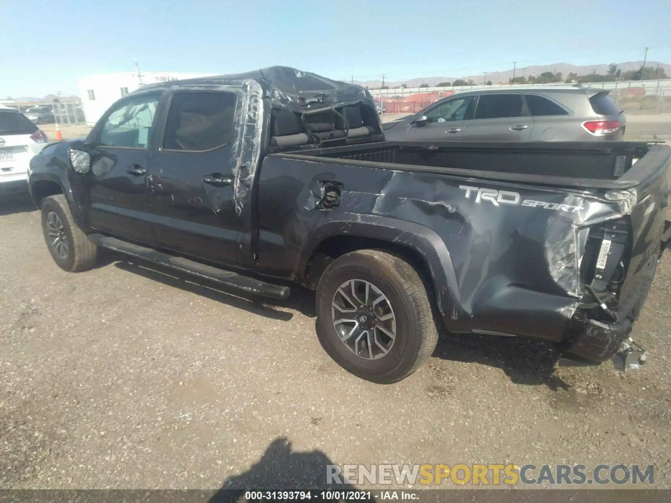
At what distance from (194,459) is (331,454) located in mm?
724

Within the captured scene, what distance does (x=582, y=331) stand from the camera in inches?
85.7

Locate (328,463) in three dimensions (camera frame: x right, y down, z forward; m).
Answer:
(-0.04, 1.10, 2.37)

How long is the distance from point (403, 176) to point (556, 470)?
1.71m

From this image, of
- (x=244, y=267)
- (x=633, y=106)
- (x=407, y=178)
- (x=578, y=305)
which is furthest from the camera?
(x=633, y=106)

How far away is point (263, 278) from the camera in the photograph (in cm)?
360

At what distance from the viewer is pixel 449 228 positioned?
2.41 metres

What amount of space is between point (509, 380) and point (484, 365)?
21 cm

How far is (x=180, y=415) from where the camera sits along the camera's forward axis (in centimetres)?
272

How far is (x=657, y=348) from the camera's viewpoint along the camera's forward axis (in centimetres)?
318

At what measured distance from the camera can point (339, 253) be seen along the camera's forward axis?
317cm

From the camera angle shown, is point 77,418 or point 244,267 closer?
point 77,418

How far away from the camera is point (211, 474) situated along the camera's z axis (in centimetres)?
230

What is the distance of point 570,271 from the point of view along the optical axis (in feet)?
7.04

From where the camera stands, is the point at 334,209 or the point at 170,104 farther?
the point at 170,104

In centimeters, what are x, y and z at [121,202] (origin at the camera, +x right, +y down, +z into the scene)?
(-198, -46, 420)

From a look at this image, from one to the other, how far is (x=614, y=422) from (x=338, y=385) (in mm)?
1596

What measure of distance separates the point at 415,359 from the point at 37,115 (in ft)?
136

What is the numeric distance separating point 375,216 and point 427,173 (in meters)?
0.39

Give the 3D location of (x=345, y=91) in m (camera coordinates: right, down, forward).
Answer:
(0.09, -1.47, 4.18)

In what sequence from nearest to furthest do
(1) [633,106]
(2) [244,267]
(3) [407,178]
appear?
(3) [407,178], (2) [244,267], (1) [633,106]

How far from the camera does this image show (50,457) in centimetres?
242
